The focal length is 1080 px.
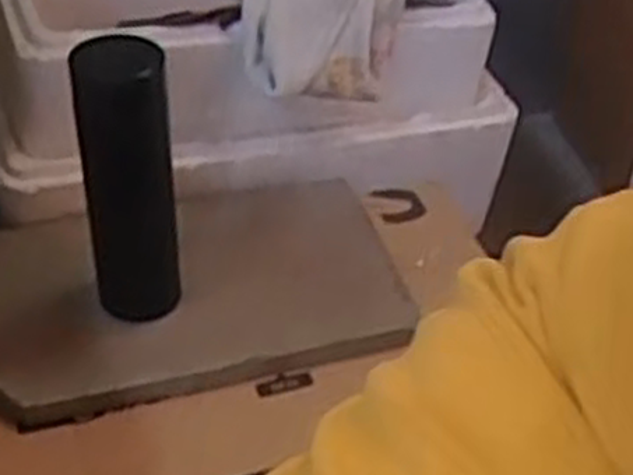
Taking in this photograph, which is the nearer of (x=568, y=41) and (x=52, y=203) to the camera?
(x=52, y=203)

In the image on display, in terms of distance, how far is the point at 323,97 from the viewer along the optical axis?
92.9cm

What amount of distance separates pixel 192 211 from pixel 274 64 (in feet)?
0.451

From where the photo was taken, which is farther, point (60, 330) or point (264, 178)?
point (264, 178)

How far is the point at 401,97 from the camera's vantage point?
0.978 metres

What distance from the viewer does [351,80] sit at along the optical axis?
35.77 inches

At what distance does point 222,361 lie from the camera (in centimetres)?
78.7

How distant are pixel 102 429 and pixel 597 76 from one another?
953 millimetres

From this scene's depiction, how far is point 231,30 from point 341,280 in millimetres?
228

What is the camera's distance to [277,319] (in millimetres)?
817

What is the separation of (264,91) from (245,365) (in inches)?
9.46

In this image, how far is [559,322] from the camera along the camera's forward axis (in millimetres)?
321

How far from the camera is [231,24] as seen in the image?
2.964 feet

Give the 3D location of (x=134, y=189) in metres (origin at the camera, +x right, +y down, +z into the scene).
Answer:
(-0.127, -0.034, 0.766)

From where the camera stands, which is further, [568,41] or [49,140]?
[568,41]

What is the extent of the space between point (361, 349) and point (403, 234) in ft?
0.480

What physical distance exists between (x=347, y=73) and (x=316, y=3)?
0.201ft

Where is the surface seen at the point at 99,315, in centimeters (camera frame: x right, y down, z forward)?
(-16.0, 5.8, 80.6)

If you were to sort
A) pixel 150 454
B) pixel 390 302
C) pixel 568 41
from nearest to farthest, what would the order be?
pixel 150 454 → pixel 390 302 → pixel 568 41

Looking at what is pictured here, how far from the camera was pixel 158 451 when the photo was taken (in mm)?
746

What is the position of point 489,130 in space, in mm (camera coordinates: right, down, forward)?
(164, -101, 1024)

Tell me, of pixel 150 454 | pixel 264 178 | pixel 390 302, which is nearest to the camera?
pixel 150 454

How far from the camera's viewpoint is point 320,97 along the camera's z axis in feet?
3.033
